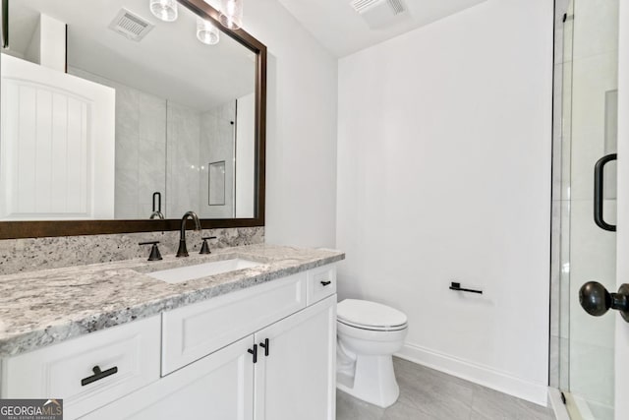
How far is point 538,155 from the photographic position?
1582 mm

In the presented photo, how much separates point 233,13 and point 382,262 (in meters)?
1.82

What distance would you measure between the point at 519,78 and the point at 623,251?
160 cm

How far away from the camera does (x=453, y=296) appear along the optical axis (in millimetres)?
1845

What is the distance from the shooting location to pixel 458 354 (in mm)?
1822

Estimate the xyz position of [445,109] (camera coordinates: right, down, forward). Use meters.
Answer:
(0.89, -0.68, 1.87)

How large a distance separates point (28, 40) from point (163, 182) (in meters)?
0.59

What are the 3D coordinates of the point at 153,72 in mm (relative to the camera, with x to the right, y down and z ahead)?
(-707, -606, 1209)

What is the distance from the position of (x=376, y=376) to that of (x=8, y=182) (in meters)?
1.82

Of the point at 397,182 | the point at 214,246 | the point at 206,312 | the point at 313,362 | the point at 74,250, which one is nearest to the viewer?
the point at 206,312

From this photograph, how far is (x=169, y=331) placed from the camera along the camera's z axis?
2.16 ft

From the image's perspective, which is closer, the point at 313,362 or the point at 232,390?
the point at 232,390

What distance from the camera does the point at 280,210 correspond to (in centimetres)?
181

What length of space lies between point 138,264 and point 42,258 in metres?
0.26

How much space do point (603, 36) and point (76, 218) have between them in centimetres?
212

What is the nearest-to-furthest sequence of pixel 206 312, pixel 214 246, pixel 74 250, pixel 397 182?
pixel 206 312, pixel 74 250, pixel 214 246, pixel 397 182

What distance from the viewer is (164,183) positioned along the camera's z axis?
1223 mm

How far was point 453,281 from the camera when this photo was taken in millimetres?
1841

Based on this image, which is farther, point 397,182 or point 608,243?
point 397,182

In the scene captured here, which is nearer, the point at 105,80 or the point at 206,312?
the point at 206,312

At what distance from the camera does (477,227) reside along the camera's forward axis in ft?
5.79

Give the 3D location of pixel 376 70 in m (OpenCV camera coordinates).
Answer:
(0.49, -1.10, 2.17)

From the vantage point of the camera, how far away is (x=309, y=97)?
6.73 ft
